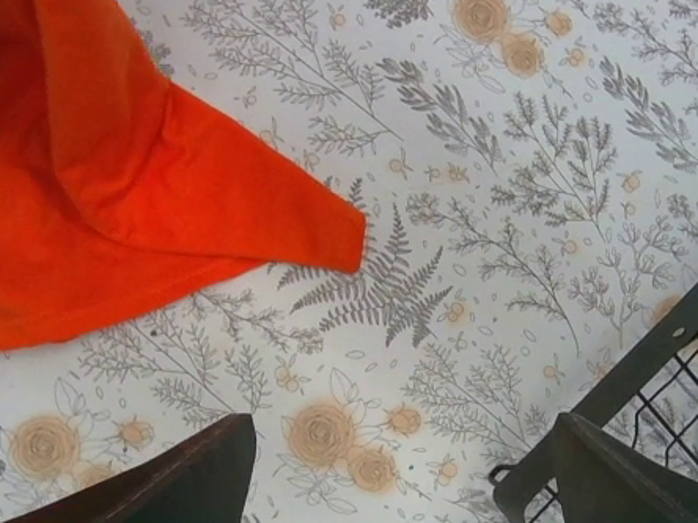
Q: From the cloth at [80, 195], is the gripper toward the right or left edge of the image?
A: Right
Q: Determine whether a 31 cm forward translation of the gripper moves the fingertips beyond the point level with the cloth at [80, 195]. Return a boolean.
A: True
